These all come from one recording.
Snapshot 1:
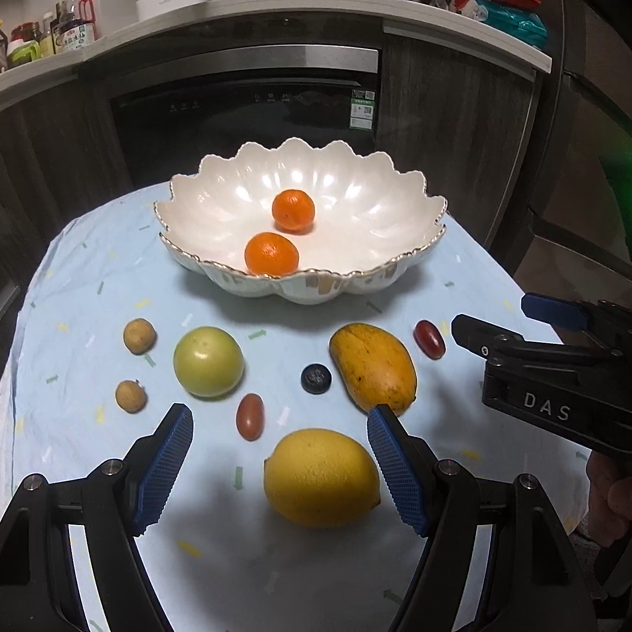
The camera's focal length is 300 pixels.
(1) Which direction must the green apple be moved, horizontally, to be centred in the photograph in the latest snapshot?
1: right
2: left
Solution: 1
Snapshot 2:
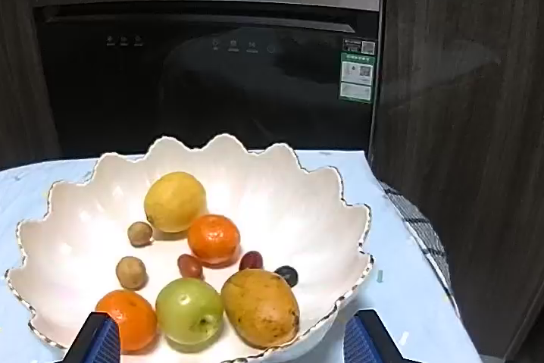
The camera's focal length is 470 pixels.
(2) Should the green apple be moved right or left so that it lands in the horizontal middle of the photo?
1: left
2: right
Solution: 2
